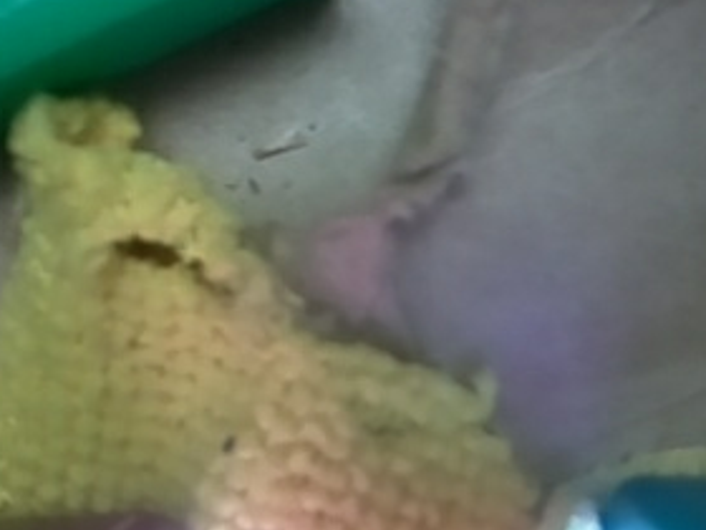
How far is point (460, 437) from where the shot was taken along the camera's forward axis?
2.38 inches

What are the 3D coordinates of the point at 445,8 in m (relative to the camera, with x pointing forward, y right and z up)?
(0.060, 0.007, 0.019)

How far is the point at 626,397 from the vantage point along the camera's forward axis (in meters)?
0.061

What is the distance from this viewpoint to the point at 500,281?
0.194 feet

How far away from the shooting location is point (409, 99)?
60 millimetres

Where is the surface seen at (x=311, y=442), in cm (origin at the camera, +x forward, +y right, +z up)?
(5.9, -0.3, -1.3)

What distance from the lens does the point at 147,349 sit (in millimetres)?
60

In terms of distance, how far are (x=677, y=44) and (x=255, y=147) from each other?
0.099 ft

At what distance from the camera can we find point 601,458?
0.203 ft

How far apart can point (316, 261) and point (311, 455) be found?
0.045 feet

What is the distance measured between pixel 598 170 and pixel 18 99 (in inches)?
1.51

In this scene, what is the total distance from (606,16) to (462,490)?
0.115ft

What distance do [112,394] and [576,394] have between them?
34 millimetres

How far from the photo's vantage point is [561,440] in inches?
2.41

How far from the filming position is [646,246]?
5.9cm

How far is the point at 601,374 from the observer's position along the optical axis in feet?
0.198

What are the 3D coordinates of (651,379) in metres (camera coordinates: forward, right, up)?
(0.060, 0.022, -0.008)
